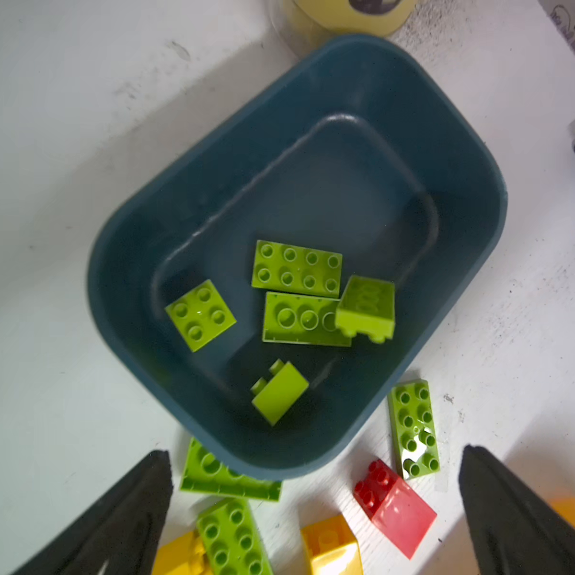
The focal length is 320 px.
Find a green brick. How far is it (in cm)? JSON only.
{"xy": [227, 530], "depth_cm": 20.6}
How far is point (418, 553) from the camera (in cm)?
24.4
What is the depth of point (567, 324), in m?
0.305
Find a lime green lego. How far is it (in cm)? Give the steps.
Pixel: (199, 312)
Endpoints: (186, 293), (215, 337)
Size in pixels = √((215 − 186)² + (337 − 293)²) = 53 px
Real size ≈ 3.2 cm
Distance from the camera = focal length × real size / size in pixels = 320 × 3.2 / 53 = 19.3 cm
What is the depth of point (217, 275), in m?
0.227
